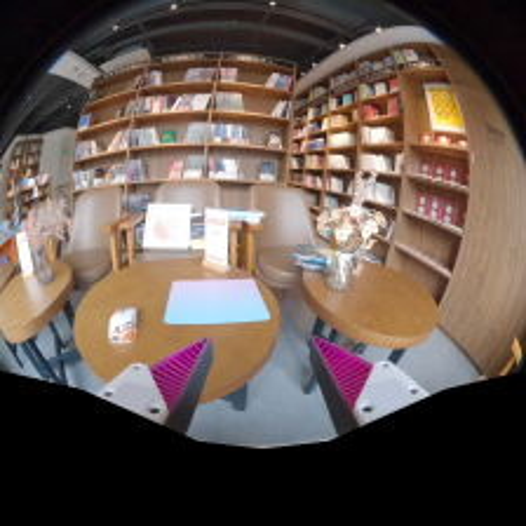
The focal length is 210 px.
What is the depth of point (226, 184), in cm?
218.7
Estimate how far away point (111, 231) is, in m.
0.802
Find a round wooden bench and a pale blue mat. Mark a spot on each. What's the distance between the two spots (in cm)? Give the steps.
Round wooden bench: pixel (106, 353), depth ≈ 30.0 cm
Pale blue mat: pixel (217, 301), depth ≈ 54.1 cm
Offset across the image ≈ 22.1 cm
Depth offset = 54.1 − 30.0 = 24.1 cm
Straight-line distance = √(offset across the image² + depth offset²) = √(22.1² + 24.1²) = 32.7 cm
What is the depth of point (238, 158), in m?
2.106
